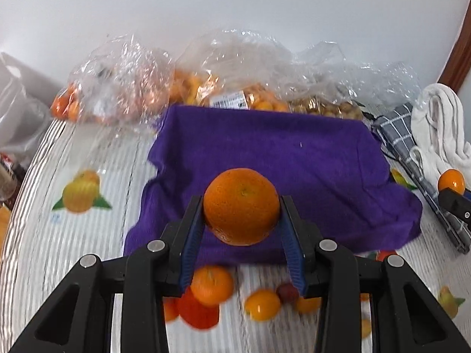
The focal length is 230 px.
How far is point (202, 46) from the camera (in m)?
0.355
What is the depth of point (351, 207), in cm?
28.5
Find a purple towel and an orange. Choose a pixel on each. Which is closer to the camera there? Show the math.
Purple towel: at (327, 162), depth: about 33.6 cm
Orange: at (241, 207), depth: about 10.4 cm
Compare the depths: 10.4 < 33.6
Closer: orange
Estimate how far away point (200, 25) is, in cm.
36.8
